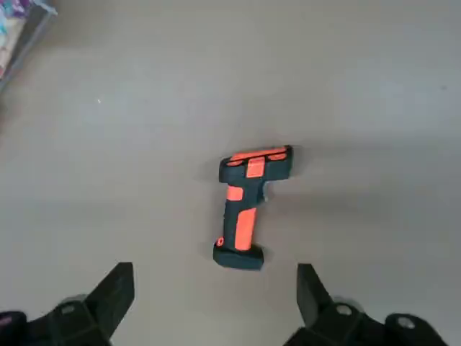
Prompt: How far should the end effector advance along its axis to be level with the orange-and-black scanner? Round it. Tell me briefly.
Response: 9 inches ahead.

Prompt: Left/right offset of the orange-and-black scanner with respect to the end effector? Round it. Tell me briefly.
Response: Approximately 1 inch to the right.

